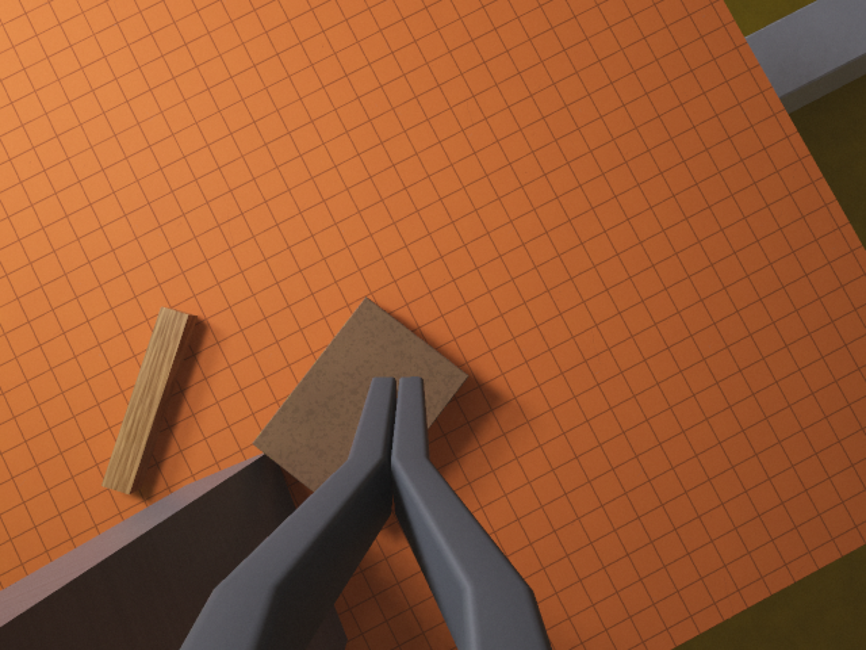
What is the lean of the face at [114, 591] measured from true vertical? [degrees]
0
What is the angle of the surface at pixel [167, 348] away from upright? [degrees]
90
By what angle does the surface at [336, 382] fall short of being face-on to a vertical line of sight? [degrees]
0
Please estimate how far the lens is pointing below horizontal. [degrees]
87
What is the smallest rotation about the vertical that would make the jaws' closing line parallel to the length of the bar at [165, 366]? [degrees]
73
